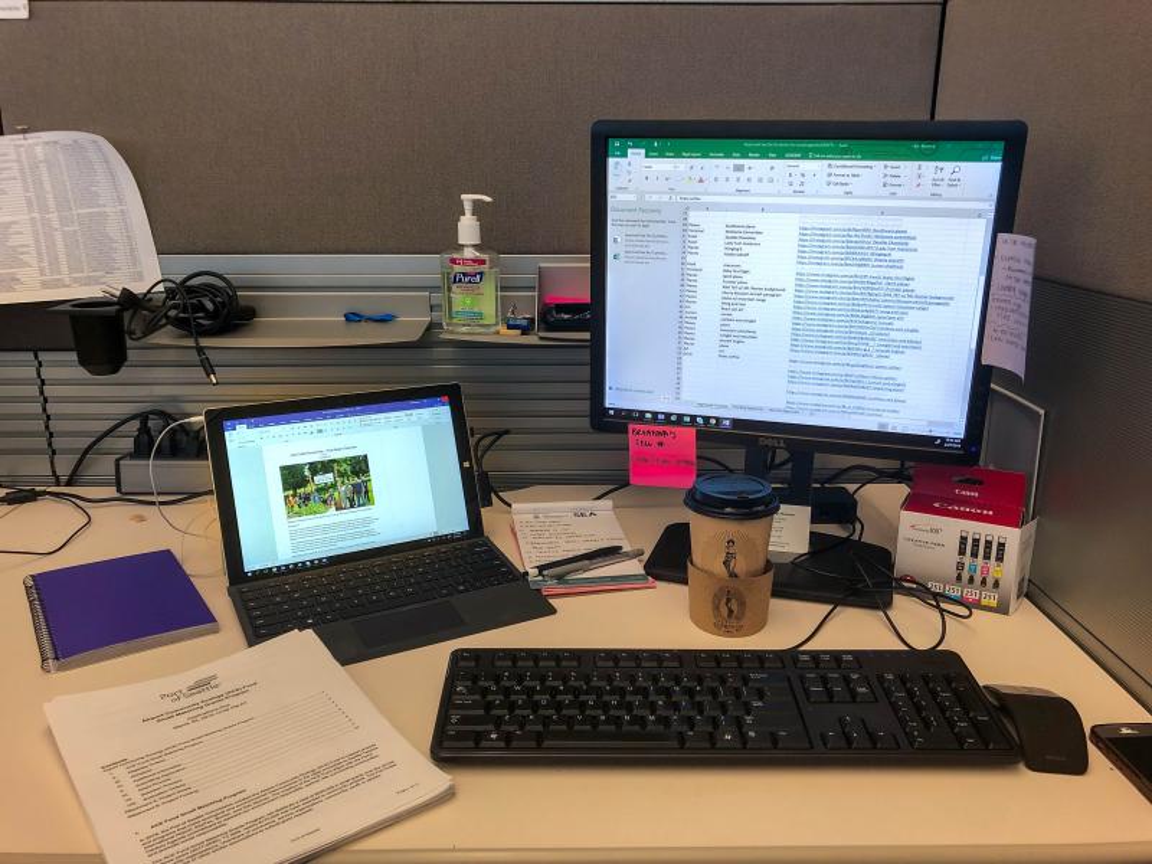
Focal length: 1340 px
How much is the width of the dell monitor? 0.44 m
The length of the black computer keyboard near (716, 709) is what? 0.44 m
The handwritten sticky note near (1010, 304): how long? 0.12 m
